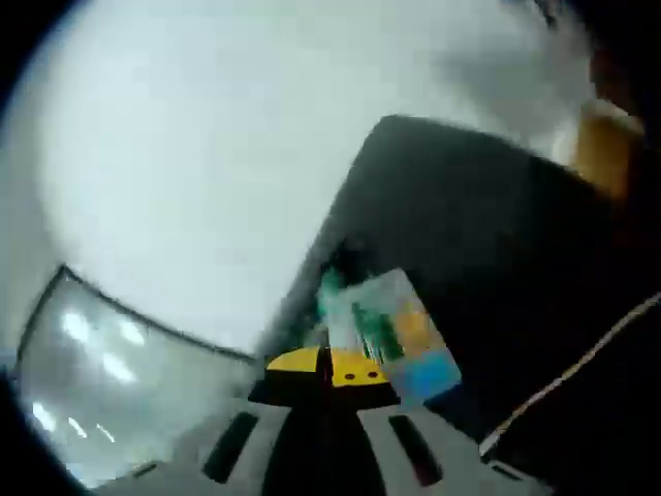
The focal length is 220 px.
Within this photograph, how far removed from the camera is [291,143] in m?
0.348

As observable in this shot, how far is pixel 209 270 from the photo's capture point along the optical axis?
364 mm

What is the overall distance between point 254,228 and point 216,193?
93mm

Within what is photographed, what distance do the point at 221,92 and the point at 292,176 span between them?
21.3 centimetres

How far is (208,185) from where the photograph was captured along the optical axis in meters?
0.324

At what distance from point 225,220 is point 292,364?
32.4 centimetres

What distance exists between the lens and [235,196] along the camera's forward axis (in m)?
0.344

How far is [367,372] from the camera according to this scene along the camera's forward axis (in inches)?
3.05

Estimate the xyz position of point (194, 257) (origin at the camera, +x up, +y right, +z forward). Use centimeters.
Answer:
(-1.9, -24.6, 35.0)

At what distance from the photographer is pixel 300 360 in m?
0.092

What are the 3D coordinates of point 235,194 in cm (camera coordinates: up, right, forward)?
(9.0, -15.7, 34.3)

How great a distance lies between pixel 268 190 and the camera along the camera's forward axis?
0.359 meters

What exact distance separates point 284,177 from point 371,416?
367 millimetres

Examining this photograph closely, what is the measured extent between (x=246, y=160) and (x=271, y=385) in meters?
0.352

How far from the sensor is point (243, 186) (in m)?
0.344

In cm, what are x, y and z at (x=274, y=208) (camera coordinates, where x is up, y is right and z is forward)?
(6.8, -9.4, 37.1)

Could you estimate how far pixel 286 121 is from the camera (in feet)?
1.092
